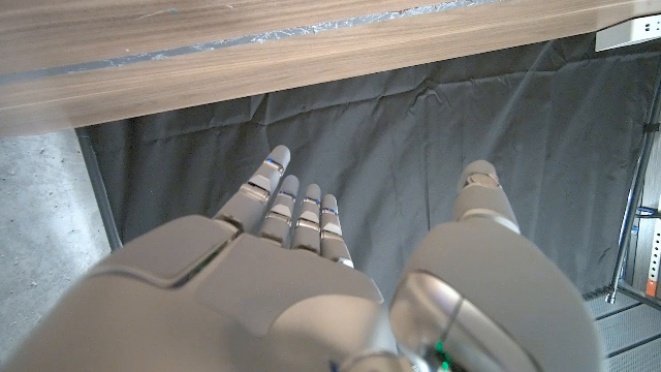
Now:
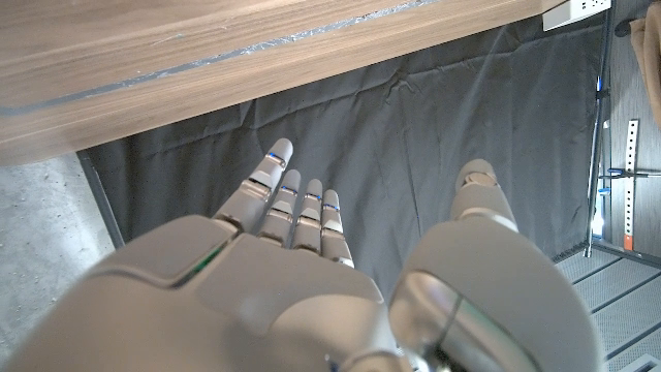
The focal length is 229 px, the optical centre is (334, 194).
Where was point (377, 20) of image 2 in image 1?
[415, 18]
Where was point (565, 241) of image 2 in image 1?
[588, 283]
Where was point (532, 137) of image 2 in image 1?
[566, 167]
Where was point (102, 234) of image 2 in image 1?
[96, 216]
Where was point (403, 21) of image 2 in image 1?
[444, 23]
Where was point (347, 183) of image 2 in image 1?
[358, 194]
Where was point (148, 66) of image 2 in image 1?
[138, 45]
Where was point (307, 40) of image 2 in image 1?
[330, 34]
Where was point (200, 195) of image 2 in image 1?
[200, 189]
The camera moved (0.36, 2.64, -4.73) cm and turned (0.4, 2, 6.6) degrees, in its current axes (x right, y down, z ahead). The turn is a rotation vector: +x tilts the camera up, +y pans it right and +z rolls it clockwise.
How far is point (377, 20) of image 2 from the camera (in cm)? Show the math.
Same point in image 1: (415, 18)
Lens distortion: small, but non-square pixels can throw off triangulation
Depth ≈ 33.7 cm
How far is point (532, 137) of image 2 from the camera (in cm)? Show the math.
Same point in image 1: (566, 167)
Lens distortion: small
Without the rotation = (566, 167) rotated by (-0.4, -2, -6.6) degrees = (546, 144)
Parallax in x = 546 - 532 = 14 px
Pixels from centre = 546 - 334 = 212 px
Depth = (focal length · move right - pixels from centre · move ahead) / parallax = (229 · 0.36 - 212 · (-4.73)) / 14 = (82.44 - (-1002.76)) / 14 = 1085.2 / 14 = 77.5 cm
